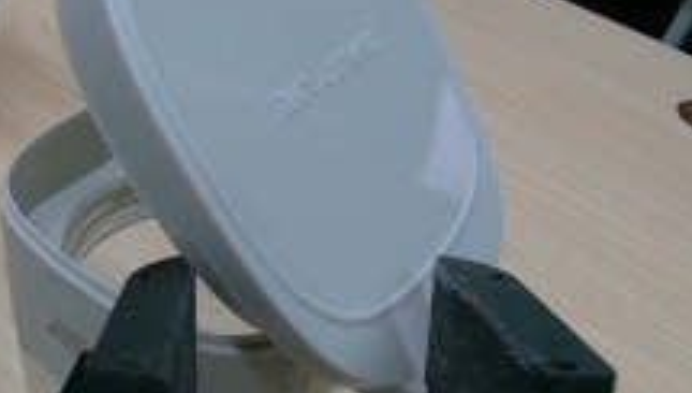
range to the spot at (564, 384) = 7.1 centimeters
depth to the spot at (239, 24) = 11.4 centimeters
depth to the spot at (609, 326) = 29.6 centimeters
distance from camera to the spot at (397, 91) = 14.6 centimeters
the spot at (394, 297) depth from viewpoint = 11.8 centimeters
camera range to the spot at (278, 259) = 9.8 centimeters
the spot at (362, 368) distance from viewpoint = 10.3 centimeters
